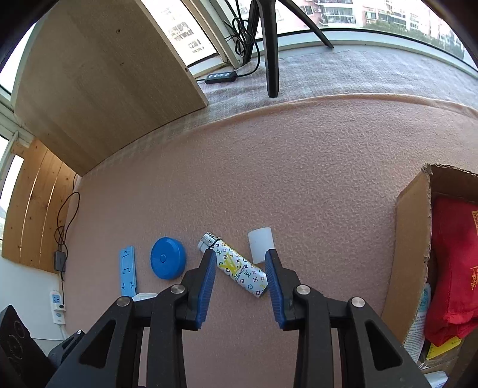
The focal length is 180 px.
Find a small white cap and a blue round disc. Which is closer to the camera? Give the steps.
Small white cap: pixel (261, 244), depth ≈ 15.8 cm
Blue round disc: pixel (167, 258), depth ≈ 19.0 cm
Depths: 15.8 < 19.0
Closer: small white cap
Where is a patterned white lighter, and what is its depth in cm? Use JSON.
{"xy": [235, 266], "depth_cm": 16.1}
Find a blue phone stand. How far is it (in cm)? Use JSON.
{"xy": [128, 271], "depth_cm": 22.2}
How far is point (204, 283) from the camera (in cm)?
8.4
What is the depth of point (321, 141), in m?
0.17
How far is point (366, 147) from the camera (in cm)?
15.2
